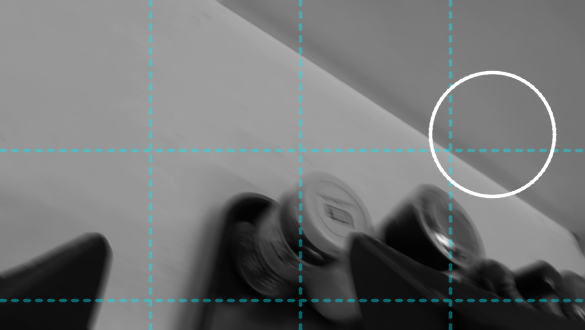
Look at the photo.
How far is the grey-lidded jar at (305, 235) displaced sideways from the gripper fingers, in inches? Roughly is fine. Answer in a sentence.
The lateral move that lines the hand up with the grey-lidded jar at (305, 235) is 2 inches right.

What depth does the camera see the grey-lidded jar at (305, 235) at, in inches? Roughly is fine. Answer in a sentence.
By my estimate, the grey-lidded jar at (305, 235) is 11 inches from the camera.

